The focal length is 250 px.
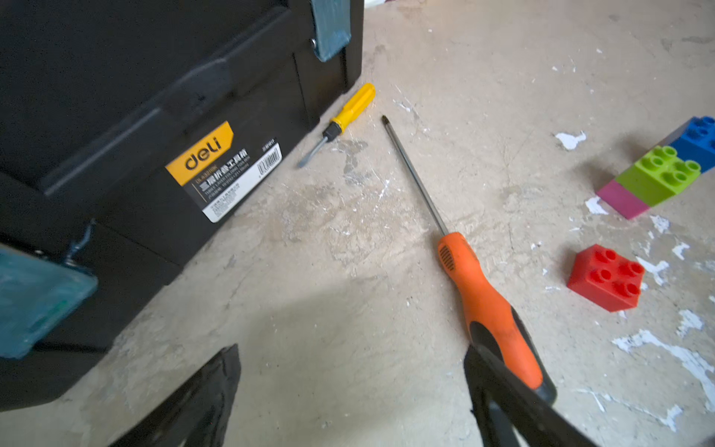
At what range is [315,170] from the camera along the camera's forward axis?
251 millimetres

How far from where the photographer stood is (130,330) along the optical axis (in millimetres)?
190

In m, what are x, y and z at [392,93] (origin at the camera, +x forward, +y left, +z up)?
(0.297, -0.044, 0.140)

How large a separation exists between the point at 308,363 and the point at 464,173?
0.671ft

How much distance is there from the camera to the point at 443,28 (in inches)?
13.92

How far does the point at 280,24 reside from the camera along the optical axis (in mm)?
166

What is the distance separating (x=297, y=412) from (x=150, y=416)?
0.12 meters

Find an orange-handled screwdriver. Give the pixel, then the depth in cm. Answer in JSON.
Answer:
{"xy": [487, 309], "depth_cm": 15.9}

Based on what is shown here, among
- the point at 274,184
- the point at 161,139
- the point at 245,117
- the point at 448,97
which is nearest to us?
the point at 161,139

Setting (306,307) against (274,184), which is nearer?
(306,307)

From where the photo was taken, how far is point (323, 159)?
25.7cm

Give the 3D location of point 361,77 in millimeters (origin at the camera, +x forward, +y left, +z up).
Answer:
(313, -8, 166)

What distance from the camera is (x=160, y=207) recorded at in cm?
16.1

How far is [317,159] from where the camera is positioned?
0.26 metres

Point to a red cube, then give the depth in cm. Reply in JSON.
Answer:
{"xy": [605, 276], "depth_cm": 17.5}

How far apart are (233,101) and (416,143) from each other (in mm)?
172

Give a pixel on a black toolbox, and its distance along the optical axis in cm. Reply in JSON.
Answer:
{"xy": [155, 116], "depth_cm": 13.0}

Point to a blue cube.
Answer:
(696, 139)

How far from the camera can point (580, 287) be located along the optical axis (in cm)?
18.2

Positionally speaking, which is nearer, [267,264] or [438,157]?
[267,264]

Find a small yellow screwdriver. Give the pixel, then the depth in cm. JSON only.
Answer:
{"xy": [350, 112], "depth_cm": 26.4}

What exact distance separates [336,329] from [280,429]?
0.213 ft
